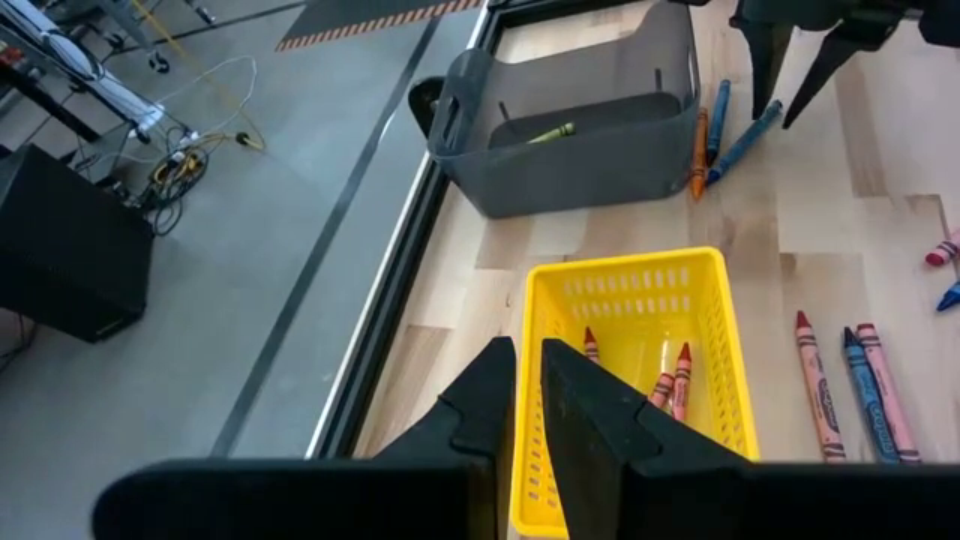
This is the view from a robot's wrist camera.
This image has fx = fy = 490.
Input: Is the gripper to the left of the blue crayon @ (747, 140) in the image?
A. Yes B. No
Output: A
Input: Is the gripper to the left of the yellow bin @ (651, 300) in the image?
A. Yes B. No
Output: A
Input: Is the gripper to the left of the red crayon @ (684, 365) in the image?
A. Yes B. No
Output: A
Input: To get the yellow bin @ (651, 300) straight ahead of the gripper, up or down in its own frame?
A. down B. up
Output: A
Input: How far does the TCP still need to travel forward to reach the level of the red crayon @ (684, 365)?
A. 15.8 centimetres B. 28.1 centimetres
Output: A
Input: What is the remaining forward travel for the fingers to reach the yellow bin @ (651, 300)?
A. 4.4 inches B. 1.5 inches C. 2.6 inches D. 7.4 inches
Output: D
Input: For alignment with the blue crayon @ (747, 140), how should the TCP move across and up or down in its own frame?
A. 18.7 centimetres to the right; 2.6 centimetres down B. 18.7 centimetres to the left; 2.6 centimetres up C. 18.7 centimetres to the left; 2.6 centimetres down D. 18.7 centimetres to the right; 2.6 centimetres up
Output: D
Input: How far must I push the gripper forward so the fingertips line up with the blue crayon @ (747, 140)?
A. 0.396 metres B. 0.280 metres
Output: B
